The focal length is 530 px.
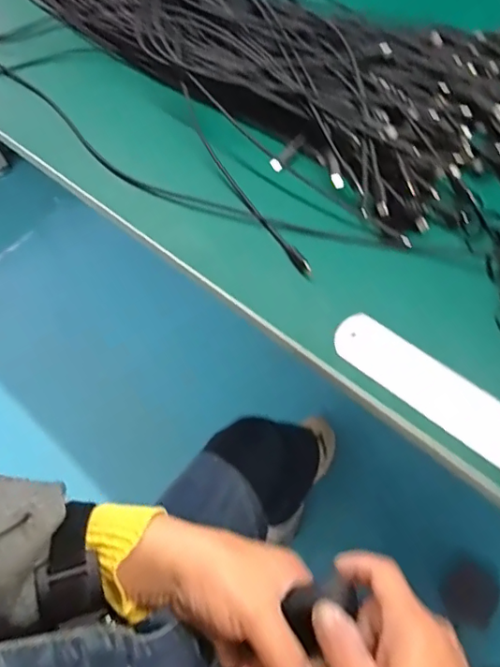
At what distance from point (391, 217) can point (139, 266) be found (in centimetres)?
143.2

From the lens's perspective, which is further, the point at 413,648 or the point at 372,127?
the point at 372,127

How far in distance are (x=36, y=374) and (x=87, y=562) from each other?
5.397ft

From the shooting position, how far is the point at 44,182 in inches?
64.01

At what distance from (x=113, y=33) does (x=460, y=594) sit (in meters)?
1.121

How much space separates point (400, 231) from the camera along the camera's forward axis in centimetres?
44.2

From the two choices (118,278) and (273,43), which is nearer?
(273,43)

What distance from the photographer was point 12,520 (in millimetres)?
326

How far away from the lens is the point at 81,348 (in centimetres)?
184.2

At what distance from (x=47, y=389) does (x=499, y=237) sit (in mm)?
1709

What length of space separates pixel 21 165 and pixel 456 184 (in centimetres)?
148.1

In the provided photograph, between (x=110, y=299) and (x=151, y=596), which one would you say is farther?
(x=110, y=299)

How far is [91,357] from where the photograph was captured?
185.3 cm

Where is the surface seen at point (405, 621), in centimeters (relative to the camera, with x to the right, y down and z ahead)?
(8.3, 15.0, 29.6)

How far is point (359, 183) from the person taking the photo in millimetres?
448

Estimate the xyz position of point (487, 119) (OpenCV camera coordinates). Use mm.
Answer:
(225, -203, 471)

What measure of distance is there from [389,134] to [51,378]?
65.21 inches

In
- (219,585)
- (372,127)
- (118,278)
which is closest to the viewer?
(219,585)

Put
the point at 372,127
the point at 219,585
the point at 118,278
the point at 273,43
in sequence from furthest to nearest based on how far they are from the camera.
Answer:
the point at 118,278, the point at 273,43, the point at 372,127, the point at 219,585

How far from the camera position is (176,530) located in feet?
1.122

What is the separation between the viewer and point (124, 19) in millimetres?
545

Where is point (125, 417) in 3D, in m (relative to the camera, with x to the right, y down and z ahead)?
(-0.415, 0.272, 1.867)

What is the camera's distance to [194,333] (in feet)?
6.016
